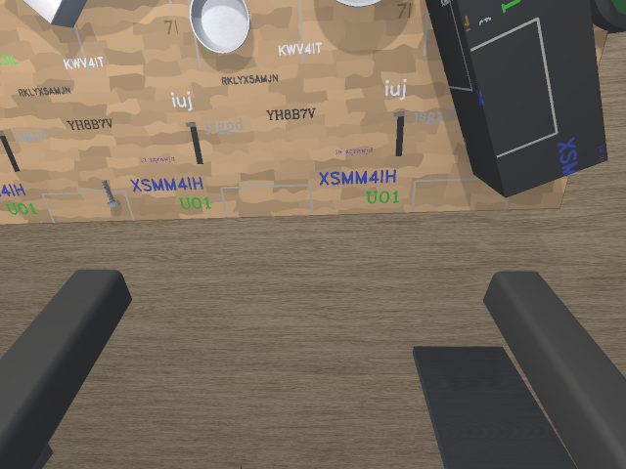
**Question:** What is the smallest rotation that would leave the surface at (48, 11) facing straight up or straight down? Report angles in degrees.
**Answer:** 0

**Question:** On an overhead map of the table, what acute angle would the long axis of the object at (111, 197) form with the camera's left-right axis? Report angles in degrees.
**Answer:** 81

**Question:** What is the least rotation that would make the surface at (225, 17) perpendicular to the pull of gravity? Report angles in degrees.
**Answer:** 0

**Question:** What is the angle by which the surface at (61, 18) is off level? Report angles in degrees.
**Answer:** 90

